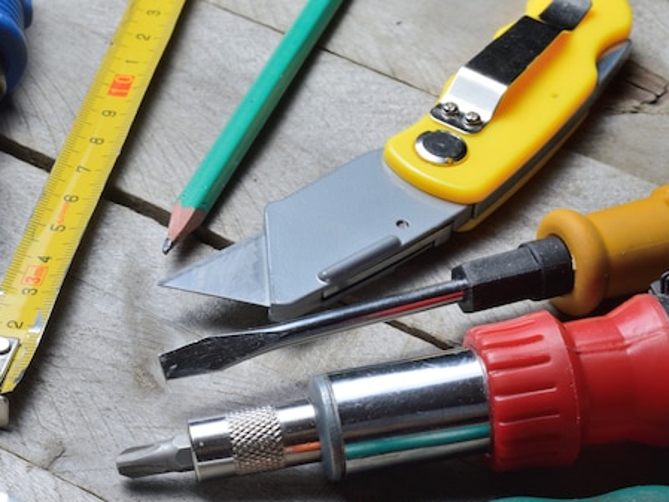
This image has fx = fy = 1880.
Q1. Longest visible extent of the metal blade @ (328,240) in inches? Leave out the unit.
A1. 2.9

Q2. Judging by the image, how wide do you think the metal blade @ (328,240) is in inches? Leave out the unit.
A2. 1.0

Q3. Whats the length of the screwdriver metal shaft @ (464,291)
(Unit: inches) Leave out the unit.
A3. 3.8

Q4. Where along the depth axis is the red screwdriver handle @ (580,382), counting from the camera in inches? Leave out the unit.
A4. 15.9

